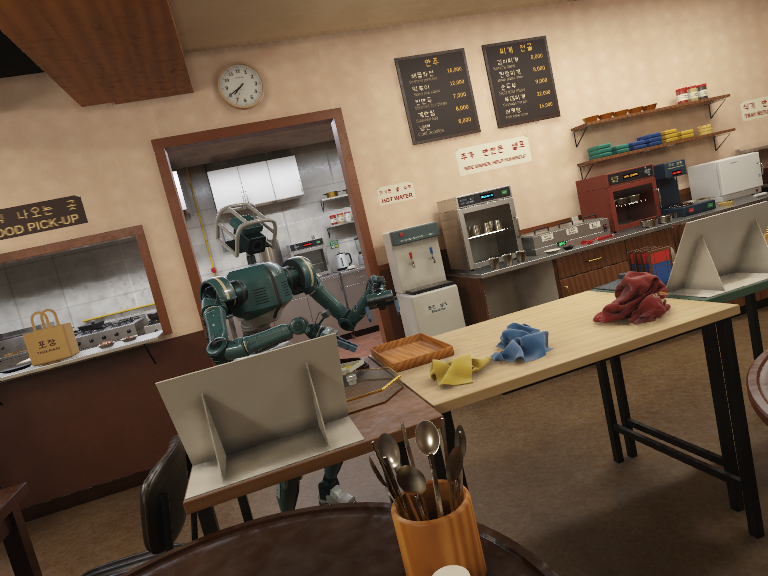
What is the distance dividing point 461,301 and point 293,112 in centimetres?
176.5

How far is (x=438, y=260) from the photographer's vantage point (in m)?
3.649

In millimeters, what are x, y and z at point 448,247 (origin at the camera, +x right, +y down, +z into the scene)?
(473, -297, 3817)

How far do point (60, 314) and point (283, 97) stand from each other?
443.3cm

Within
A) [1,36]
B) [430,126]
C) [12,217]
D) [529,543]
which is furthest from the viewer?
[430,126]

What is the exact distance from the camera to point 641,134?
4.312m

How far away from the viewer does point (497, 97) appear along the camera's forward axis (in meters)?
3.939

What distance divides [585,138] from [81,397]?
13.468 ft

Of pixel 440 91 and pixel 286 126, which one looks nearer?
pixel 286 126

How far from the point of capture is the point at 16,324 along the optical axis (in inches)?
239.51

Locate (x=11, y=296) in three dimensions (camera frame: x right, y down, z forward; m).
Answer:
(-4.330, 0.099, 6.055)

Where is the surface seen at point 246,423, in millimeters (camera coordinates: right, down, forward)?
(-349, 344, 1324)

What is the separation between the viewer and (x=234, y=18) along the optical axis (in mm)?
3045

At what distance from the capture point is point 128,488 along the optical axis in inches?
134.19

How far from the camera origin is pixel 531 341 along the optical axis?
1612 mm

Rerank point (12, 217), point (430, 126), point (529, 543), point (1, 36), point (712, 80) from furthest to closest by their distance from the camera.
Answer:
point (712, 80), point (430, 126), point (12, 217), point (1, 36), point (529, 543)

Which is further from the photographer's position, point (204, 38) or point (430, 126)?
point (430, 126)

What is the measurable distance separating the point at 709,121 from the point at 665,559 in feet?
13.322

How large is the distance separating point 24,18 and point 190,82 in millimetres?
1144

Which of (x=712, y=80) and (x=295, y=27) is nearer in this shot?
(x=295, y=27)

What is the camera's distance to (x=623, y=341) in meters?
1.538

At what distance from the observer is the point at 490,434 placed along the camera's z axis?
2.976m

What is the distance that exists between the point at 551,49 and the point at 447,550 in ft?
13.702
